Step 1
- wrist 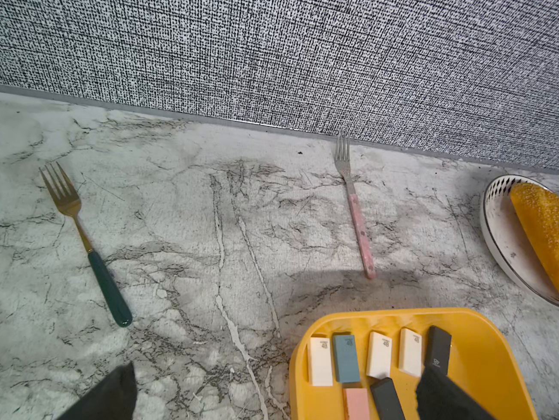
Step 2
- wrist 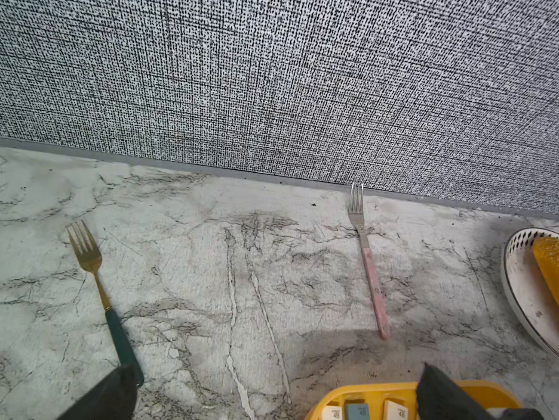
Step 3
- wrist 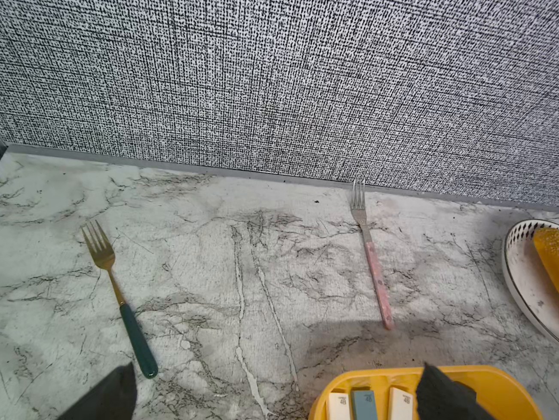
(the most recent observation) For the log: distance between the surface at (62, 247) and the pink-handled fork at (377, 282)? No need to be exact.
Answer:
41 centimeters
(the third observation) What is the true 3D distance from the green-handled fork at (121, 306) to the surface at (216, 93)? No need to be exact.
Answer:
27 centimeters
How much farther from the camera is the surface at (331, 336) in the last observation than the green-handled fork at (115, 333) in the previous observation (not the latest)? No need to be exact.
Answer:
6 centimeters
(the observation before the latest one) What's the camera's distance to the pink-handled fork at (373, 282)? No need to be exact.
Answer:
39 centimeters
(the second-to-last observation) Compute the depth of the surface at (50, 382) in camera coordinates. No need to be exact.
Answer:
27 centimeters
